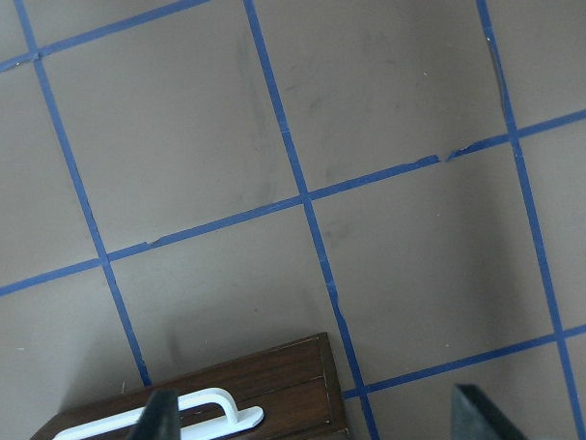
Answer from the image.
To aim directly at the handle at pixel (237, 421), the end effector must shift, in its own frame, down.
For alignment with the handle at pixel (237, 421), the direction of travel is left.
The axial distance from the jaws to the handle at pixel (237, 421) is 0.20 m.
